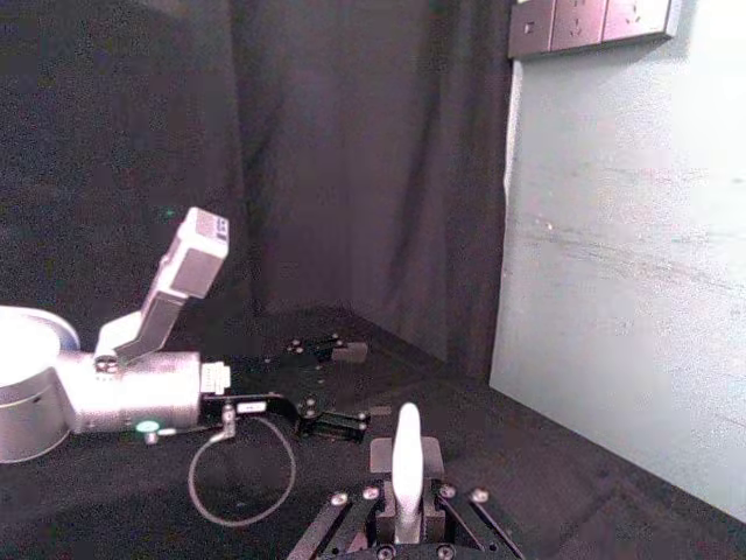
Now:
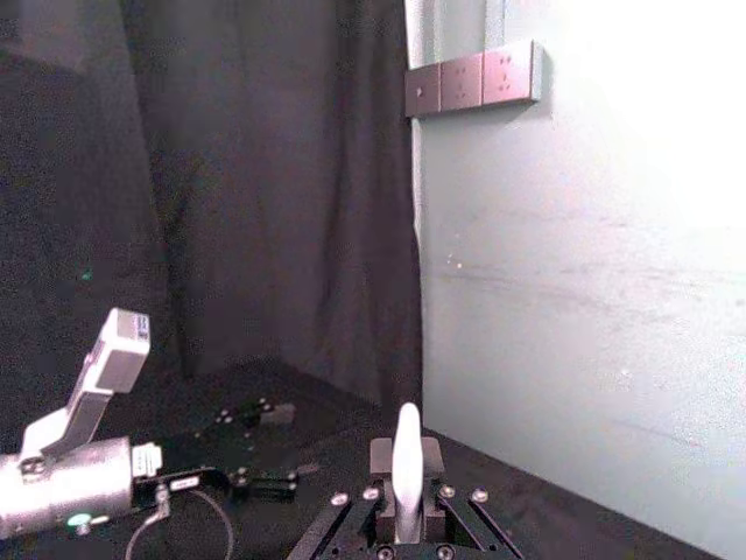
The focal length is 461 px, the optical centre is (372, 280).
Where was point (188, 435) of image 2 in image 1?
[258, 360]
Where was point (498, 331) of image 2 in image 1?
[586, 303]
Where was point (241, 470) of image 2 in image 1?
[310, 402]
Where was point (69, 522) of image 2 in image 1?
[138, 427]
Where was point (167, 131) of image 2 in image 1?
[256, 58]
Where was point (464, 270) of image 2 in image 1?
[554, 232]
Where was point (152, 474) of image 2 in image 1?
[220, 392]
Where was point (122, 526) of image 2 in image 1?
[189, 441]
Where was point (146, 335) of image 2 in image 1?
[224, 239]
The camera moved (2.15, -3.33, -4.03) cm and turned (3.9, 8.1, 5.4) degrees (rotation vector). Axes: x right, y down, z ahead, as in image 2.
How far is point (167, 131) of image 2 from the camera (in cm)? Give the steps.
In image 1: (256, 58)
Lens distortion: small
Corrected for the turn = (256, 58) rotated by (-3.9, -8.1, -5.4) degrees = (169, 101)
Parallax in y = 101 - 131 = -30 px
Pixels from centre = 101 - 280 = -179 px
Depth = (focal length * move down - pixels from centre * move ahead) / parallax = (461 * (-3.33) - (-179) * (-4.03)) / (-30) = (-1535.13 - 721.37) / (-30) = -2256.5 / (-30) = 75.2 cm
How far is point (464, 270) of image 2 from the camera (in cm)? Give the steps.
In image 1: (554, 232)
Lens distortion: small
Corrected for the turn = (554, 232) rotated by (-3.9, -8.1, -5.4) degrees = (478, 252)
Parallax in y = 252 - 270 = -18 px
Pixels from centre = 252 - 280 = -28 px
Depth = (focal length * move down - pixels from centre * move ahead) / parallax = (461 * (-3.33) - (-28) * (-4.03)) / (-18) = (-1535.13 - 112.84) / (-18) = -1647.97 / (-18) = 91.6 cm
